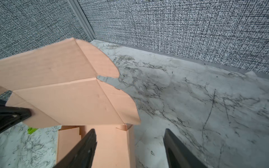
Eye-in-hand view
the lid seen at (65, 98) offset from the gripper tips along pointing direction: 0.049 m.
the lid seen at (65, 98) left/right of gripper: Left.
